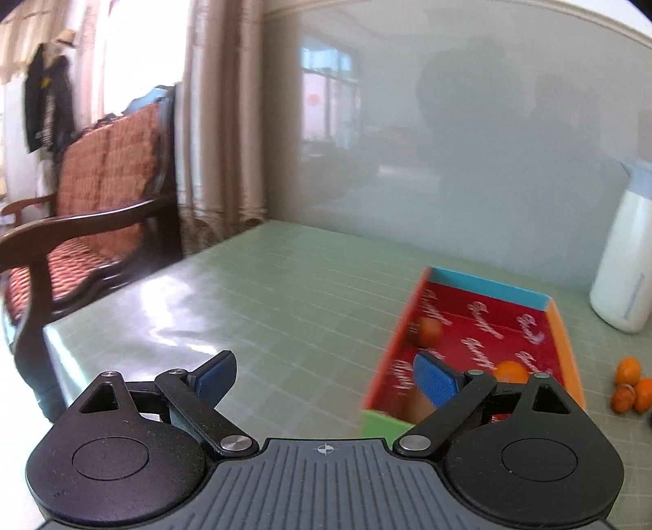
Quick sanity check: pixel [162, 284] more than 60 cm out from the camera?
nope

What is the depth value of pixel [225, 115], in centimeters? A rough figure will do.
Around 58 cm.

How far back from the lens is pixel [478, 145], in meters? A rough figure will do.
Looks like 0.44 m.

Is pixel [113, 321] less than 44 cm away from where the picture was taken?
yep

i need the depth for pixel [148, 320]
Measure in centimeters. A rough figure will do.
Close to 32 cm.

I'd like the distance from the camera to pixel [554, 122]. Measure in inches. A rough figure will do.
I'd say 14 in.

